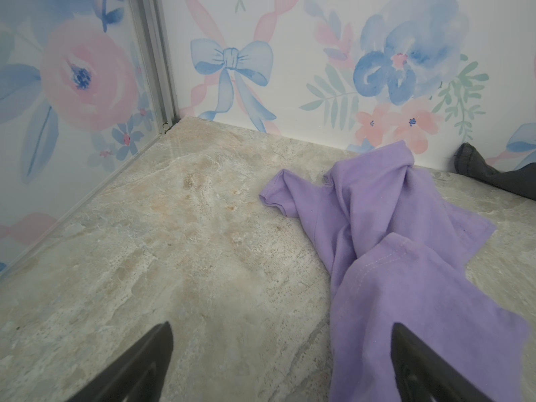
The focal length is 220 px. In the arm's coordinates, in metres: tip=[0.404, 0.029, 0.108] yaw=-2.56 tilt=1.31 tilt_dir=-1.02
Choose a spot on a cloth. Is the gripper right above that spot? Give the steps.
Cloth: at (395, 242)
Going straight down, the gripper lands at: (261, 394)
Gap right in the image ~ 0.107 m
Gap up in the image ~ 0.088 m
Image right, in the arm's axes = (cos(yaw), sin(yaw)) = (cos(-2.56), sin(-2.56)) = (-0.836, -0.549)
Image up, in the arm's axes = (-sin(yaw), cos(yaw)) = (0.549, -0.836)
Move = gap right * image right + gap up * image up = 0.107 * (-0.836, -0.549) + 0.088 * (0.549, -0.836) = (-0.041, -0.132) m
New position = tip + move = (0.404, 0.029) + (-0.041, -0.132) = (0.363, -0.103) m
Distance to move = sqrt((-0.041)**2 + (-0.132)**2) = 0.138 m
Lined up (within 0.02 m)? 0.138 >= 0.02, so no
